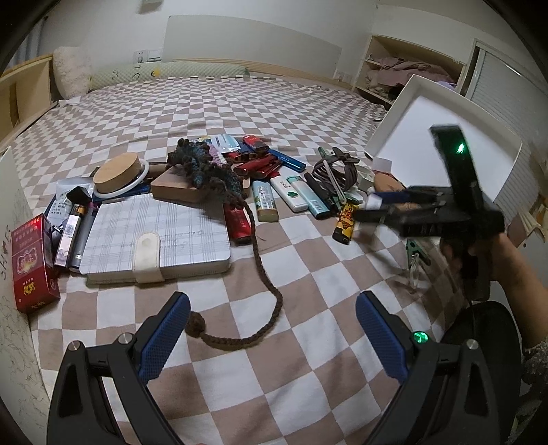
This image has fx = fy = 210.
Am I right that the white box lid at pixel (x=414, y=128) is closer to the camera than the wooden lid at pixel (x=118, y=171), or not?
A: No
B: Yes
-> A
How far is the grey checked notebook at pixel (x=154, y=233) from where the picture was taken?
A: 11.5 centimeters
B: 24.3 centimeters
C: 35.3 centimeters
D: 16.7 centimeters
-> D
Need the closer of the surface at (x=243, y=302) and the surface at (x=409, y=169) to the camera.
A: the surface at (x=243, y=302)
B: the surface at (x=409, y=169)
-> A
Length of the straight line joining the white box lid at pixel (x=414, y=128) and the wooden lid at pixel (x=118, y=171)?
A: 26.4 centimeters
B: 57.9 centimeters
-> B
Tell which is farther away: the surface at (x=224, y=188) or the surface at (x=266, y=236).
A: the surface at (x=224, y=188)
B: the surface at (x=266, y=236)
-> B
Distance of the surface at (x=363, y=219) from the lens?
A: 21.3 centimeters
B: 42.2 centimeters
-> A
